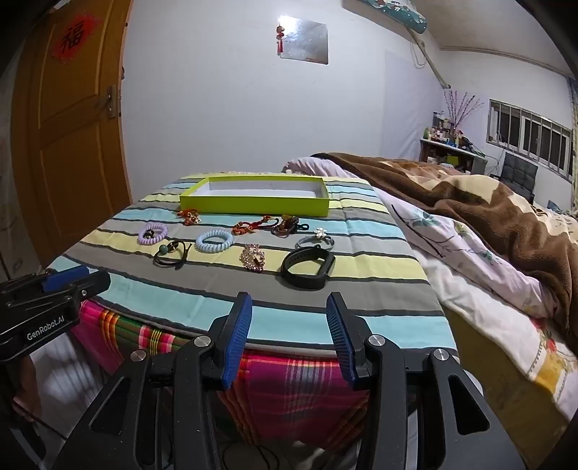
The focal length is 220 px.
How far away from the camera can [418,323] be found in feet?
0.579

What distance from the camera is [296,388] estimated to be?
141 millimetres

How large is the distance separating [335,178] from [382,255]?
393 millimetres

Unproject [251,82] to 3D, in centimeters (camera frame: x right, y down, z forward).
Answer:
(-23.9, -106.9, 119.4)

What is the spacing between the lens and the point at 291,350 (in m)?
0.155

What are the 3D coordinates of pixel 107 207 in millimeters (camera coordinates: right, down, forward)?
(-1004, -197, 932)

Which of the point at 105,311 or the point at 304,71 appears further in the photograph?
the point at 304,71

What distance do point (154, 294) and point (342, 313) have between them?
0.201 meters

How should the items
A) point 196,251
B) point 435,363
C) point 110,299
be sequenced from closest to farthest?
point 435,363, point 110,299, point 196,251

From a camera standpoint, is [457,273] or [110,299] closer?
[110,299]

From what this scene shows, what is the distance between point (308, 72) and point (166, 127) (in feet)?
3.503

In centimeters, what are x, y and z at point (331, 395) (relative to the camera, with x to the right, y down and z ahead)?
(3.4, 11.9, 14.1)

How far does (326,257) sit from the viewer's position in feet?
0.870

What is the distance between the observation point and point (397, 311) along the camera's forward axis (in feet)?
0.633

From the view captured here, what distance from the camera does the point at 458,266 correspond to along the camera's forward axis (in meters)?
0.408

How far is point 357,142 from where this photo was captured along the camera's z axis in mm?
1715

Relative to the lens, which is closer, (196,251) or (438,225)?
(196,251)

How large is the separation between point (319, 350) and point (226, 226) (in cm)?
25.4

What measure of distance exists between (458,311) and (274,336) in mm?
420

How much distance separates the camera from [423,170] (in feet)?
3.007

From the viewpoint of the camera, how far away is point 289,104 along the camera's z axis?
4.478 feet

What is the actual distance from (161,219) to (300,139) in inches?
55.33

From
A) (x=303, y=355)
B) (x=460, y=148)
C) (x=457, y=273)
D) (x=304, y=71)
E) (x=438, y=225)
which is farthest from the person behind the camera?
(x=460, y=148)
